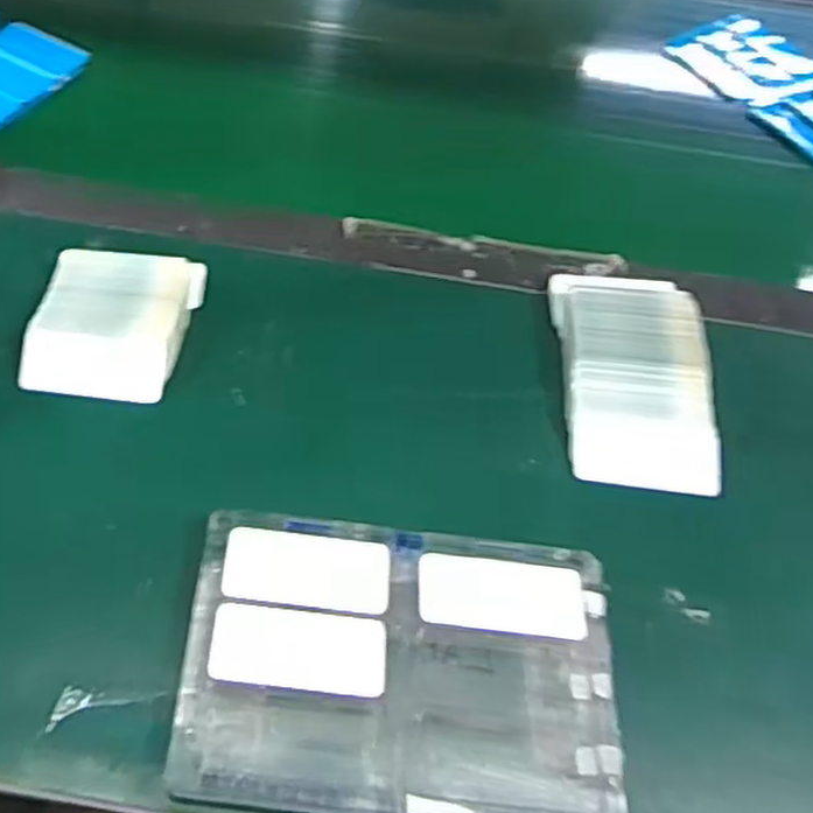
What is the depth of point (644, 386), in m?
0.49
